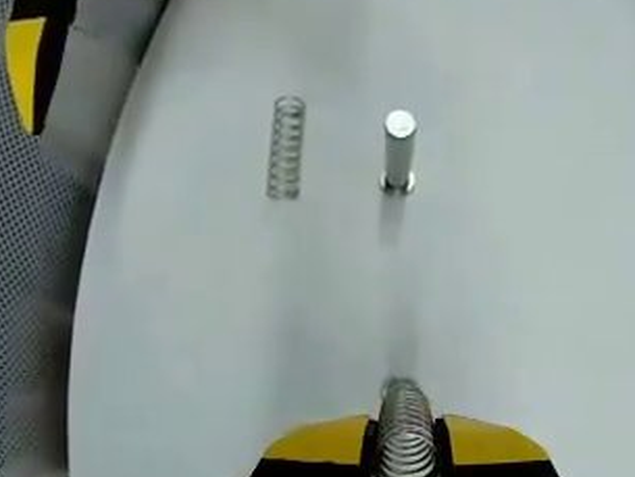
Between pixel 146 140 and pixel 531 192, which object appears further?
pixel 146 140

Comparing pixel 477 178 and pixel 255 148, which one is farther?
pixel 255 148

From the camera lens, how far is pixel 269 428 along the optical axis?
188 millimetres

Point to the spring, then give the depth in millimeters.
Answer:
(409, 434), 111 millimeters

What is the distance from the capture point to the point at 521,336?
181mm

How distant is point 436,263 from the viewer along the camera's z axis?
197mm

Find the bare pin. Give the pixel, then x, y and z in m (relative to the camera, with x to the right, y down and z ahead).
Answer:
[398,151], at (0.031, -0.034, 0.168)

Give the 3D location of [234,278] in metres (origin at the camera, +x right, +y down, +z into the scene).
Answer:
(-0.040, 0.019, 0.210)

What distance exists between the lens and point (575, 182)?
0.644ft

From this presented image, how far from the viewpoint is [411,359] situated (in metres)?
0.19

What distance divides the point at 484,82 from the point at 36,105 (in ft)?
0.74

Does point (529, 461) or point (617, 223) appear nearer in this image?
point (529, 461)

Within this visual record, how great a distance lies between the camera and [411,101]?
0.729 feet

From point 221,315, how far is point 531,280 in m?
0.15

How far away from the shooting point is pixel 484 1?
0.775ft

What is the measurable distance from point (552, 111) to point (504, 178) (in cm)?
5.3

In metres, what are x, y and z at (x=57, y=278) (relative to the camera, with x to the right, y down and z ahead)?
(-0.170, 0.026, 0.249)

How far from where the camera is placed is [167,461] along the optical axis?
191mm
